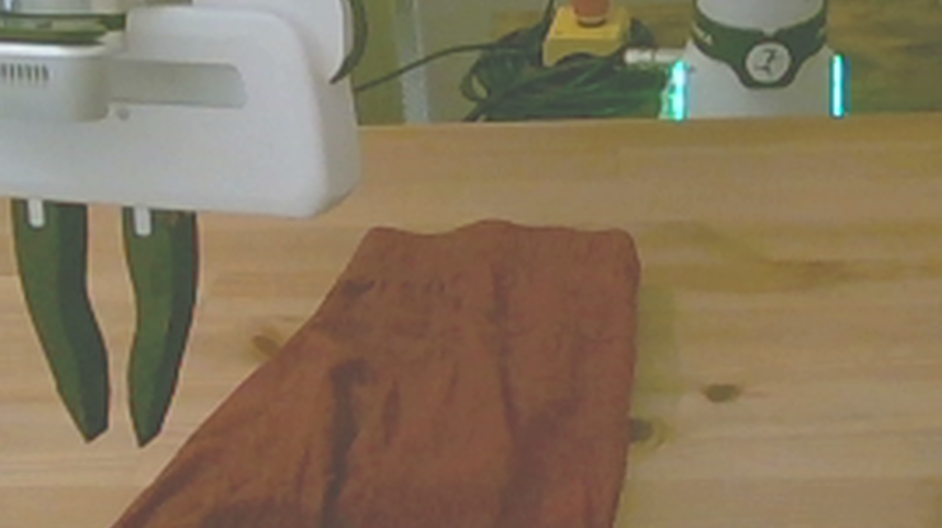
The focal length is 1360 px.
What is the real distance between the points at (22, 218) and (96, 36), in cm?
8.8
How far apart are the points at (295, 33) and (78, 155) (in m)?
0.099
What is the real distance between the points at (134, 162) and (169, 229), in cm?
2.9
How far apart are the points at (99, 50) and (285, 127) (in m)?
0.076
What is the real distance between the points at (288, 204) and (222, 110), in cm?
4.0
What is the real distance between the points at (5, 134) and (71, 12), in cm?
6.2
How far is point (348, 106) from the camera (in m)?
0.491
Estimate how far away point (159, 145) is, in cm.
48.4
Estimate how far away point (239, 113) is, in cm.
47.2
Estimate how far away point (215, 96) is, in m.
0.476
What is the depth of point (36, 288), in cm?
52.2
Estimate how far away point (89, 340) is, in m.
0.537
